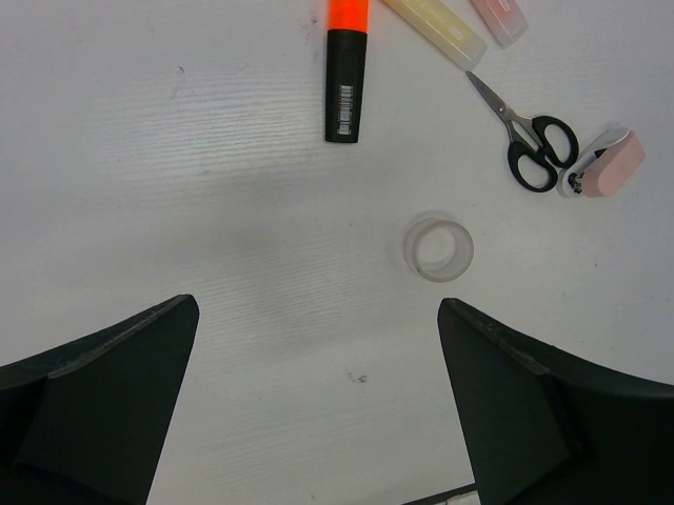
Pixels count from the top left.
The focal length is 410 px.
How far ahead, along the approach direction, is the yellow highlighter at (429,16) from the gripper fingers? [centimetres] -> 23.0 cm
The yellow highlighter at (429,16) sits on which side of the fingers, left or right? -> right
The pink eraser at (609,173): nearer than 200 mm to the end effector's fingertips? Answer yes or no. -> no
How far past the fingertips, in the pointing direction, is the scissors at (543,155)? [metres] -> 0.193 m
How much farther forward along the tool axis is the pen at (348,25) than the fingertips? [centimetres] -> 20.9 cm
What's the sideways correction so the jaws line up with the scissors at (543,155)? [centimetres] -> right: 17.4 cm
